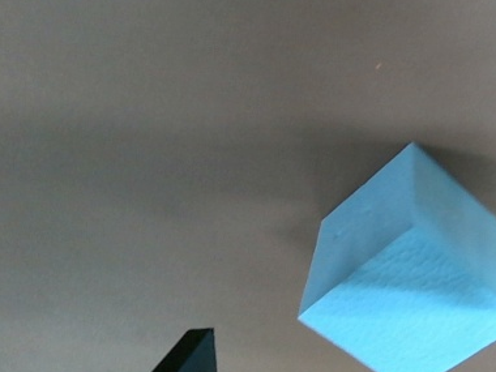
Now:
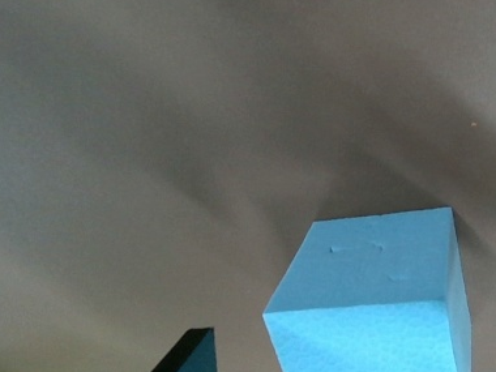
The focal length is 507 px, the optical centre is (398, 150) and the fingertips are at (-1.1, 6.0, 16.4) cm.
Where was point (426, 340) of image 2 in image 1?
[424, 265]
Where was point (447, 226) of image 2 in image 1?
[411, 160]
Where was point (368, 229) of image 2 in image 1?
[358, 201]
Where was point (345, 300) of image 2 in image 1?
[348, 271]
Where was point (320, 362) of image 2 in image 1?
[365, 327]
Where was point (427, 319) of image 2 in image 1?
[412, 248]
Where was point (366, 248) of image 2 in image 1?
[358, 218]
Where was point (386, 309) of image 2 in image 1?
[377, 260]
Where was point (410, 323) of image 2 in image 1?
[402, 259]
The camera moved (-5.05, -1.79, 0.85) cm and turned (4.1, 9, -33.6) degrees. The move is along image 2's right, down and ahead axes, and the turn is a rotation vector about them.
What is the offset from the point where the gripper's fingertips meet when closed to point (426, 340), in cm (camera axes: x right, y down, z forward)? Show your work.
In image 1: (424, 265)
Lens distortion: small
Corrected for the turn = (424, 265) rotated by (-4.1, -9, 33.6) degrees = (267, 276)
Parallax in x = 267 - 426 = -159 px
Pixels from centre = 267 - 398 = -131 px
Depth = (focal length * move right - pixels from centre * move ahead) / parallax = (507 * (-5.05) - (-131) * 0.85) / (-159) = (-2560.35 - (-111.35)) / (-159) = -2449 / (-159) = 15.4 cm
Right of the camera = (x - centre x) * depth / focal length = (426 - 398) * 15.4 / 507 = 0.9 cm
Down from the camera = (y - centre y) * depth / focal length = (340 - 150) * 15.4 / 507 = 5.8 cm
From the fingertips = (right, down, depth) - fingertips = (0.9, 5.8, 15.4) - (-1.1, 6.0, 16.4) = (2.0, -0.2, -1.0) cm
Between the fingers? yes
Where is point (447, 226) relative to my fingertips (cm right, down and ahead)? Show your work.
In image 1: (411, 160)
Lens distortion: small
Corrected for the turn = (411, 160) rotated by (-4.1, -9, 33.6) degrees = (317, 177)
Parallax in x = 317 - 447 = -130 px
Pixels from centre = 317 - 398 = -81 px
Depth = (focal length * move right - pixels from centre * move ahead) / parallax = (507 * (-5.05) - (-81) * 0.85) / (-130) = (-2560.35 - (-68.85)) / (-130) = -2491.5 / (-130) = 19.2 cm
Right of the camera = (x - centre x) * depth / focal length = (447 - 398) * 19.2 / 507 = 1.9 cm
Down from the camera = (y - centre y) * depth / focal length = (226 - 150) * 19.2 / 507 = 2.9 cm
From the fingertips = (right, down, depth) - fingertips = (1.9, 2.9, 19.2) - (-1.1, 6.0, 16.4) = (3.0, -3.1, 2.8) cm
Between the fingers? no
